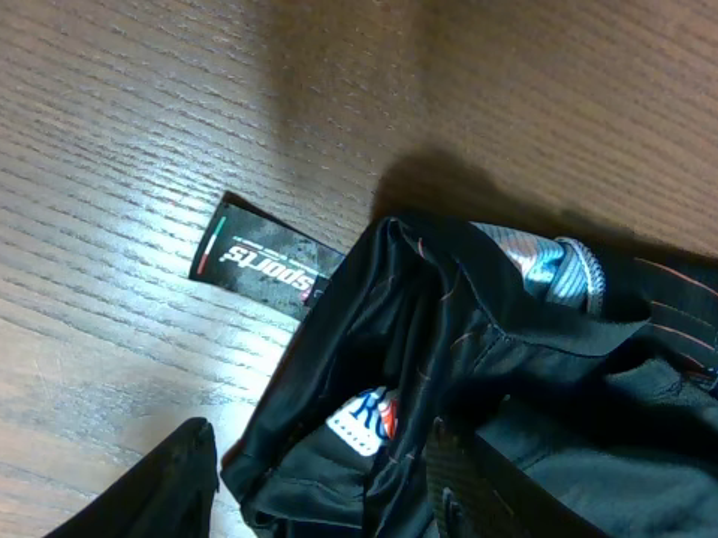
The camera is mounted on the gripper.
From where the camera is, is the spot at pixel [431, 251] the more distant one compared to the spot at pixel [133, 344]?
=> No
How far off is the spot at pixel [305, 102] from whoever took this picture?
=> ~144 millimetres
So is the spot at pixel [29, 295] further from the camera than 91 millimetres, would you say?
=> Yes
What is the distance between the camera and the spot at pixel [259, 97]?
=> ~141 millimetres
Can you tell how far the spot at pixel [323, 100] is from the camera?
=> ~144 millimetres
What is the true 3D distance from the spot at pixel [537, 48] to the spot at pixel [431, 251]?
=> ~67 millimetres
